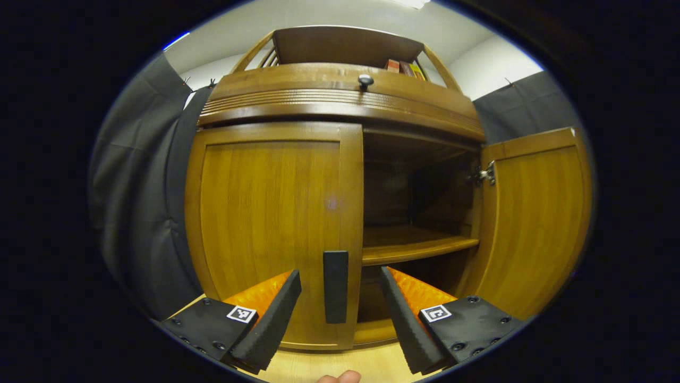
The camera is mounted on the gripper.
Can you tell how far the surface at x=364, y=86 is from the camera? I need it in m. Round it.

0.23 meters

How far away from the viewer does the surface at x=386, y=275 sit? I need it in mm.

131 millimeters

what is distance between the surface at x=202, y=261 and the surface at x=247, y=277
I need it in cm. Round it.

9 centimeters

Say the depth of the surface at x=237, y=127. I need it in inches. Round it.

8 inches

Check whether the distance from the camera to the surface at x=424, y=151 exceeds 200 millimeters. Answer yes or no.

yes

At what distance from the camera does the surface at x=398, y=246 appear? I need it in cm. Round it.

30 centimeters

